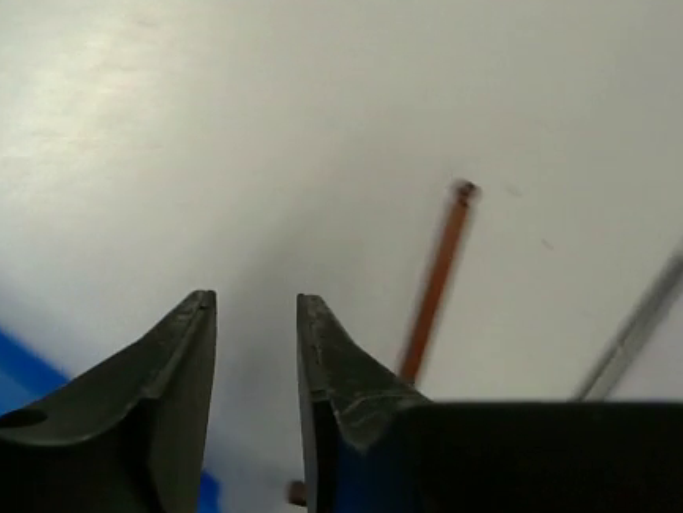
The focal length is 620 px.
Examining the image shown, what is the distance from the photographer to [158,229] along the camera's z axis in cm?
27.9

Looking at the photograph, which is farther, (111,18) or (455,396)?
(455,396)

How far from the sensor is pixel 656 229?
35.5 cm

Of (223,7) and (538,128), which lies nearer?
(223,7)

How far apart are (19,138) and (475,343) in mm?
243

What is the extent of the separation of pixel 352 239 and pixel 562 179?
0.387 feet

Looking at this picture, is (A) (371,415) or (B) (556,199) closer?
(A) (371,415)

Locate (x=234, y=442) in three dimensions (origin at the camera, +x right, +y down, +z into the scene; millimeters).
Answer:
(-53, 91, 301)

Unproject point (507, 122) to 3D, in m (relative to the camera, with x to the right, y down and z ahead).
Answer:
(0.083, -0.068, 0.322)

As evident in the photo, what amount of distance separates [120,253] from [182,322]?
173mm

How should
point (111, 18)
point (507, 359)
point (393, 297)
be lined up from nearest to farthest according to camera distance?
point (111, 18)
point (393, 297)
point (507, 359)

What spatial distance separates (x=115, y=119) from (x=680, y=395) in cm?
33.6

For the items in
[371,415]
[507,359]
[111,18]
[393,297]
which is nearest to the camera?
[371,415]

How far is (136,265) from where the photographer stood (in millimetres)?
278

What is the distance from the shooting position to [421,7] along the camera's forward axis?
0.993 ft

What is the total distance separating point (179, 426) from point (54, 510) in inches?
1.90

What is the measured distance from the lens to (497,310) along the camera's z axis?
333mm

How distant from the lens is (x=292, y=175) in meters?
0.294

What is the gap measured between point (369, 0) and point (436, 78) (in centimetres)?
4.9

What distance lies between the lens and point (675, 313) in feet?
1.181

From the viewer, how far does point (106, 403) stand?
0.080 metres

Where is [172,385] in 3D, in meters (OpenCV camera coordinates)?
(-0.026, 0.020, 0.094)

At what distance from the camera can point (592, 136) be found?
0.337m
